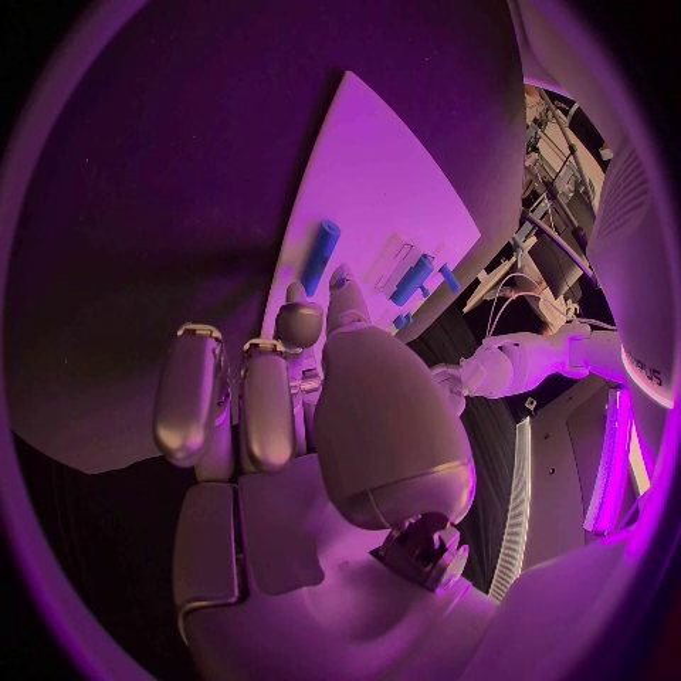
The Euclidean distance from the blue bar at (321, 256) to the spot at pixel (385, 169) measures 6.6 cm.
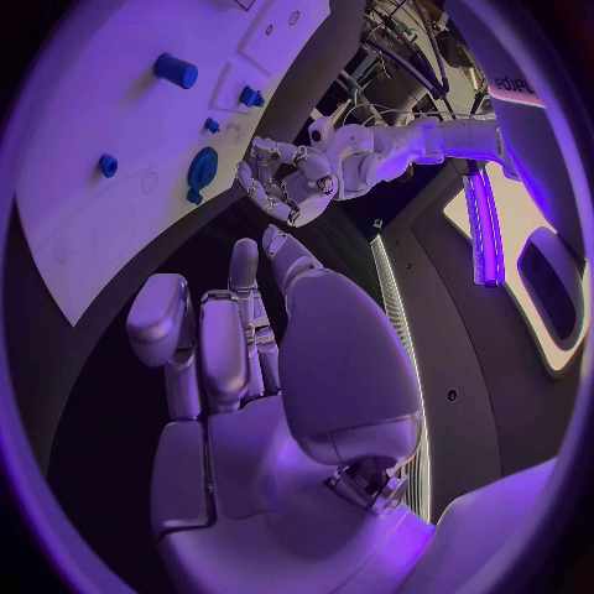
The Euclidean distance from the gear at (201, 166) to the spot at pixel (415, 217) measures 313.0 cm.
